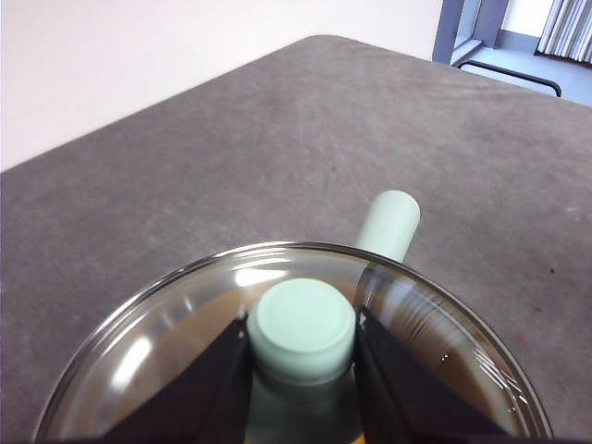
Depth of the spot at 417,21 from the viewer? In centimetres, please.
approximately 116.2 centimetres
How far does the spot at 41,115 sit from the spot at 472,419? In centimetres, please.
approximately 55.0 centimetres
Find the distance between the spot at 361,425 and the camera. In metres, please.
approximately 0.113 metres
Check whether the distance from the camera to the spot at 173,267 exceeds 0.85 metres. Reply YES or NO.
NO
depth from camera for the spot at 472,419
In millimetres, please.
approximately 70 millimetres
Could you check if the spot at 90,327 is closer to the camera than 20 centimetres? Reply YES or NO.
NO
